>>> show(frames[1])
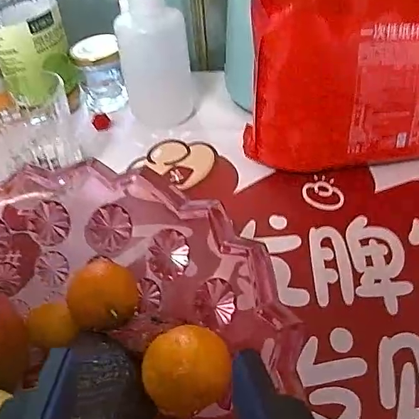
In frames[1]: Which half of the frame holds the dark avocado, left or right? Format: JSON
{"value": "left"}
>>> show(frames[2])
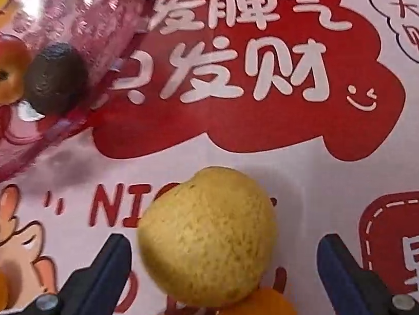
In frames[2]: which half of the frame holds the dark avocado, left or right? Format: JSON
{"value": "left"}
